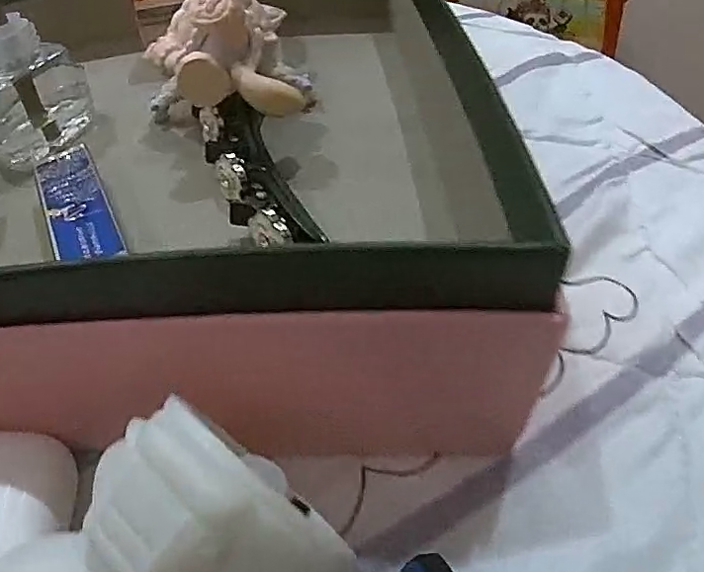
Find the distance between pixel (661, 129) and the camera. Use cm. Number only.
22.7
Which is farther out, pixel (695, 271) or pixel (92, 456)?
pixel (695, 271)
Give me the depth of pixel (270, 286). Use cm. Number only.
9.6
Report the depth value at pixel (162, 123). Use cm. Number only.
22.1
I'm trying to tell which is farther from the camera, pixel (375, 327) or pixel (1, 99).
pixel (1, 99)
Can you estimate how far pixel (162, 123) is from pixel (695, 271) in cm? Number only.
19.4
